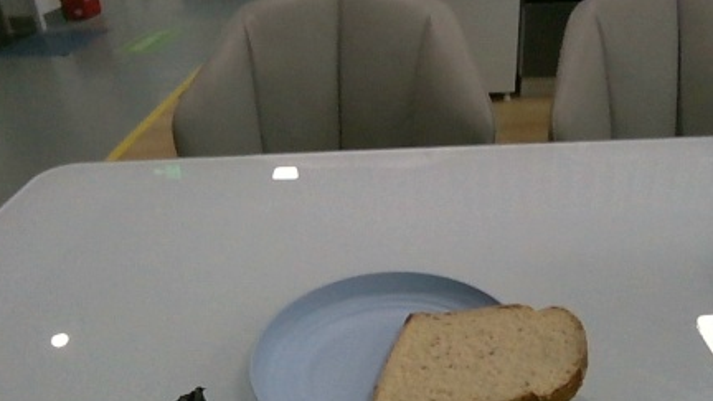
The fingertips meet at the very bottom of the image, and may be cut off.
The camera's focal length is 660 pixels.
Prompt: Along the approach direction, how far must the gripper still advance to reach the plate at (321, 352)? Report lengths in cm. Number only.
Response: 31.8

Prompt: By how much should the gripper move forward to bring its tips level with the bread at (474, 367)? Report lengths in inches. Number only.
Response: 10.1

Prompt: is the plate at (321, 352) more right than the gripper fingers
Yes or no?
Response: No.

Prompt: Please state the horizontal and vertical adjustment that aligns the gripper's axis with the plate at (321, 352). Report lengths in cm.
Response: 6.9 left, 25.3 down

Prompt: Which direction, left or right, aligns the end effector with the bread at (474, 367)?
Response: right

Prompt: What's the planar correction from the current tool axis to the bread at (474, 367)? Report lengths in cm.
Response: 4.0 right, 21.6 down

